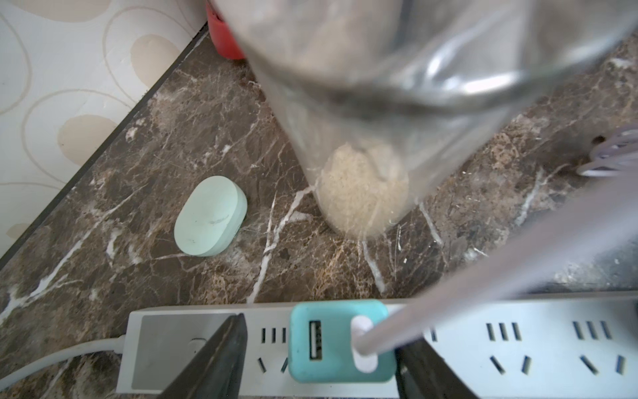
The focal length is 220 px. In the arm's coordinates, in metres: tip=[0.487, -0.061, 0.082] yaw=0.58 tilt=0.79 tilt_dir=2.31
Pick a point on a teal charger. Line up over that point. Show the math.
Teal charger: at (339, 340)
Where the gripper would land: (316, 325)
Error right in the image ≈ 0.010 m
Error up in the image ≈ -0.003 m
Image right, in the arm's axes = (cos(yaw), sin(yaw)) = (cos(0.58), sin(0.58)) = (0.836, 0.548)
Image up, in the arm's axes = (-sin(yaw), cos(yaw)) = (-0.548, 0.836)
Move = error right × image right + error up × image up = 0.010 × (0.836, 0.548) + (-0.003) × (-0.548, 0.836) = (0.010, 0.003) m
New position = tip + move = (0.487, -0.061) + (0.010, 0.003) = (0.497, -0.058) m
Length of the move = √(0.010² + 0.003²) = 0.010 m
Lined up before moving (within 0.02 m)? 0.010 < 0.02, so yes
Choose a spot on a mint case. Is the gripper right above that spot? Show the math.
Mint case: at (210, 215)
Where the gripper would land: (316, 325)
Error right in the image ≈ -0.086 m
Error up in the image ≈ 0.059 m
Image right, in the arm's axes = (cos(yaw), sin(yaw)) = (cos(0.58), sin(0.58)) = (0.836, 0.548)
Image up, in the arm's axes = (-sin(yaw), cos(yaw)) = (-0.548, 0.836)
Move = error right × image right + error up × image up = -0.086 × (0.836, 0.548) + 0.059 × (-0.548, 0.836) = (-0.104, 0.002) m
New position = tip + move = (0.487, -0.061) + (-0.104, 0.002) = (0.383, -0.059) m
Length of the move = √((-0.104)² + 0.002²) = 0.104 m
Lined up (within 0.02 m)? 0.104 ≥ 0.02, so no
